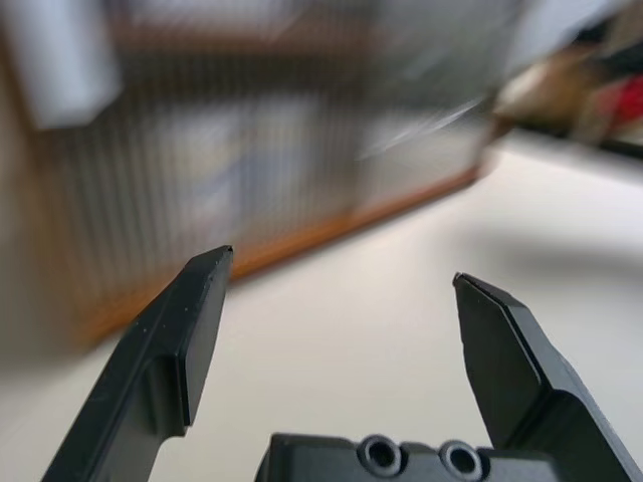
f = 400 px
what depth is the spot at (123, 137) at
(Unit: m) 0.190 m
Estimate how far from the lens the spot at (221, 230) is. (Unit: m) 0.256 m
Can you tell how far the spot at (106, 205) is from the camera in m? 0.199 m
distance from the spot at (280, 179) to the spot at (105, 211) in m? 0.116 m
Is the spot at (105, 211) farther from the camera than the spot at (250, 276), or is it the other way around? the spot at (250, 276)
